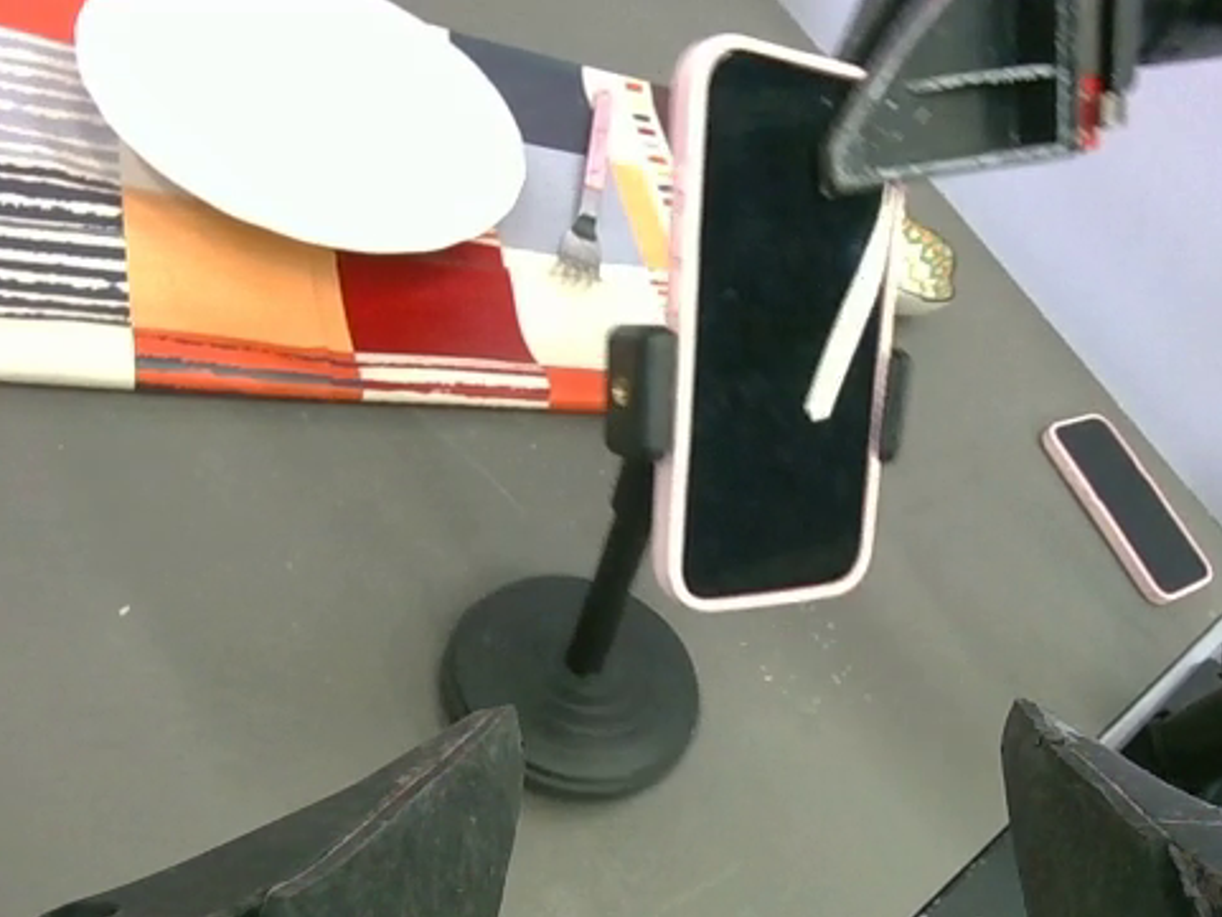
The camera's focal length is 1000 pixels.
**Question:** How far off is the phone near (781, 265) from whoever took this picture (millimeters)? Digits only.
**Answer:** 270

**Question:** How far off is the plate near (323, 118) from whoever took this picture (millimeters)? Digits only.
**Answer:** 527

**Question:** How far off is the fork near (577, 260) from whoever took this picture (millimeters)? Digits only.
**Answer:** 583

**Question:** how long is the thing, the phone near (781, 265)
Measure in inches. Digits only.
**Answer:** 5.9

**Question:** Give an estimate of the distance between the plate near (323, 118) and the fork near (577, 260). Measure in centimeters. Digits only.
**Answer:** 15.1

